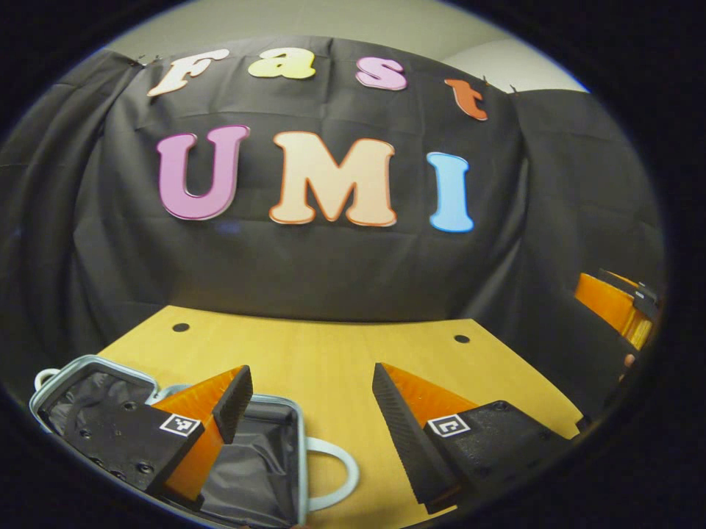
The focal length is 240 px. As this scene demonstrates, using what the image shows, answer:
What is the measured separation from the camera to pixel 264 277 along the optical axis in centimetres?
62.6

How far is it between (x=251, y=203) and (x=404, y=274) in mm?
497

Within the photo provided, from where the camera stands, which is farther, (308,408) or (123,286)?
(123,286)

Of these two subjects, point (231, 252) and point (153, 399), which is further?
point (231, 252)

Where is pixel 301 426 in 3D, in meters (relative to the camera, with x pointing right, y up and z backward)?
(-0.057, -0.247, -0.240)

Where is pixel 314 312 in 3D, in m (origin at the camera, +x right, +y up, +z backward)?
(-0.114, -0.165, -0.686)

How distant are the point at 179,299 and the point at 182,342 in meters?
0.215

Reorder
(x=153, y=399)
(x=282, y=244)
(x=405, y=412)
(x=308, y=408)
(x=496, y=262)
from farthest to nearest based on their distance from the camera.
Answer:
(x=496, y=262)
(x=282, y=244)
(x=308, y=408)
(x=153, y=399)
(x=405, y=412)

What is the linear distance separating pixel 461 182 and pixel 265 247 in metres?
0.660

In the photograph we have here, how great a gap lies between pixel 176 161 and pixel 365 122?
57.1cm

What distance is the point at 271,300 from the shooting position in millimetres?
649

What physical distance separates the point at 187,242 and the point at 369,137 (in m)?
0.637

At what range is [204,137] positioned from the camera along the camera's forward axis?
48.1cm

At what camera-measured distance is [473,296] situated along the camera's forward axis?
0.778m

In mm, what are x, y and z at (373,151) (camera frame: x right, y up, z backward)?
(69, 362, -599)

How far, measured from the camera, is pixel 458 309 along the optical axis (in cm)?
77.8

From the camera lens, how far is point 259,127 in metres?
0.517

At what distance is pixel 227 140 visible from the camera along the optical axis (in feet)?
1.613

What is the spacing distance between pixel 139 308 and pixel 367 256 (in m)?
0.819

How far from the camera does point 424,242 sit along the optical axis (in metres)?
0.694

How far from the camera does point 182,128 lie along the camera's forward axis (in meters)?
0.453

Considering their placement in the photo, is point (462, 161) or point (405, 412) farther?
point (462, 161)

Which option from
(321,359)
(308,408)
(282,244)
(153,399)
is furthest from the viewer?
(282,244)
